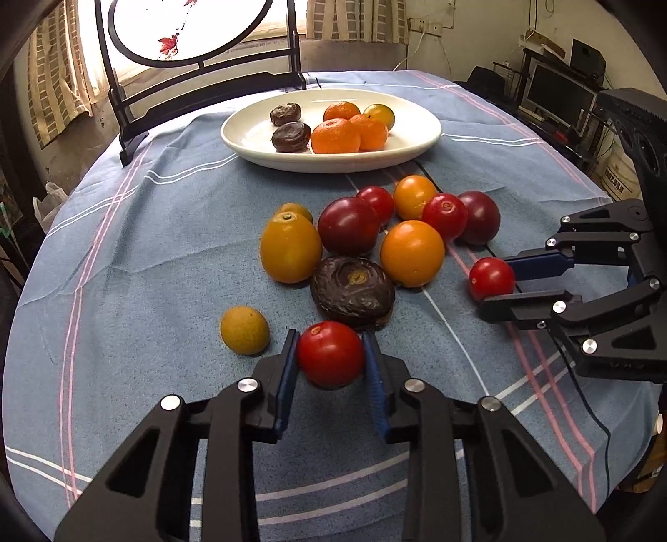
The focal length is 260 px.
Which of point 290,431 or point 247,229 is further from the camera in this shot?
point 247,229

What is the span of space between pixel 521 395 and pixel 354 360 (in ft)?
0.34

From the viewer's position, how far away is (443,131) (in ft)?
1.01

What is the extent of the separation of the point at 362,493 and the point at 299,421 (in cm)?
4.8

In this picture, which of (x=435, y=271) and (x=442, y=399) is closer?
(x=442, y=399)

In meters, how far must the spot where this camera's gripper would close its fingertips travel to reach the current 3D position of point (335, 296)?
0.03

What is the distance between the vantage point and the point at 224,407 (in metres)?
0.07

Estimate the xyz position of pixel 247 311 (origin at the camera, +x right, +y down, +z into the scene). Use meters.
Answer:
(-0.041, 0.018, 0.123)

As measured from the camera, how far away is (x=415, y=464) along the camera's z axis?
0.05 meters

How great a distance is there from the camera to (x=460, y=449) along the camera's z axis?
0.09 m

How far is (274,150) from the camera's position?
25.1cm

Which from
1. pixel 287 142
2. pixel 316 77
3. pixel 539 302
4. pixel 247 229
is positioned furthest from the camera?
pixel 316 77

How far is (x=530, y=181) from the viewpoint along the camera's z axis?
0.23 metres

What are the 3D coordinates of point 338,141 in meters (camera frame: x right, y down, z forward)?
(0.007, -0.114, 0.200)

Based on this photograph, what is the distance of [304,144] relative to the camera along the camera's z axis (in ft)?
0.77

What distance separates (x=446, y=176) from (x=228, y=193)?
20.5cm

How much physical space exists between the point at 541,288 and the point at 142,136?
656 millimetres

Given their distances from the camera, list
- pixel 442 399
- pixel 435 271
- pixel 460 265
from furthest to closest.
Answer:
pixel 460 265
pixel 435 271
pixel 442 399

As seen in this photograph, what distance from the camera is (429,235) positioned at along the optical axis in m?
0.14

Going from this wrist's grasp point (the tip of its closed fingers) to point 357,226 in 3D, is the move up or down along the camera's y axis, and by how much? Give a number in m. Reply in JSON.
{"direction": "up", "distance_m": 0.062}

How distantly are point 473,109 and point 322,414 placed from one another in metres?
0.57

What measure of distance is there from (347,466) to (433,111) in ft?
1.62

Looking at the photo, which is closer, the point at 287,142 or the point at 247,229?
the point at 247,229

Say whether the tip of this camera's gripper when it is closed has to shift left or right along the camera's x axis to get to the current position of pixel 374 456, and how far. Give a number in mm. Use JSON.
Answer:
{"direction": "right", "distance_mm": 21}

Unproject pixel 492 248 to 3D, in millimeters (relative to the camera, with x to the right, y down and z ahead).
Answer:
(126, -20, 171)

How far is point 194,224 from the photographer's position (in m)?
0.19

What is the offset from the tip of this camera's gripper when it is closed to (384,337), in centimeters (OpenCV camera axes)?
(2.9, -0.1, 0.2)
